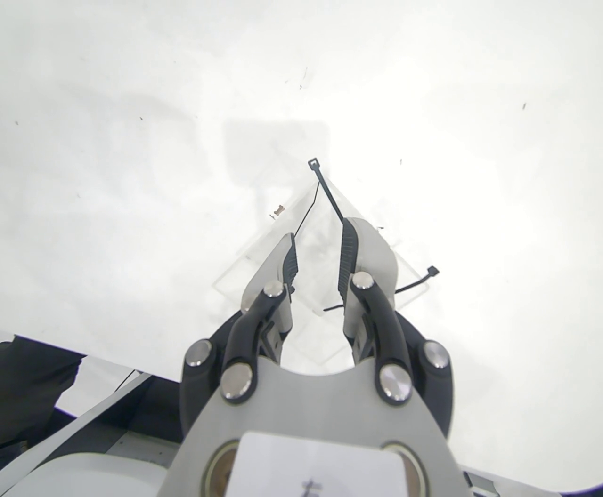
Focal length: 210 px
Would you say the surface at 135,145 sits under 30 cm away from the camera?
yes

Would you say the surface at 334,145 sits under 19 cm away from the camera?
yes

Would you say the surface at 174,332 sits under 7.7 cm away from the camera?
no

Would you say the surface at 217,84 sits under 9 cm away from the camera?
no

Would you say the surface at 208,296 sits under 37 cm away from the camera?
yes

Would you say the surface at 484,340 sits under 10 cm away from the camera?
no

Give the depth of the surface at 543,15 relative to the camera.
about 11.1 cm

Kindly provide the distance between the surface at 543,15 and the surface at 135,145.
about 24.8 cm

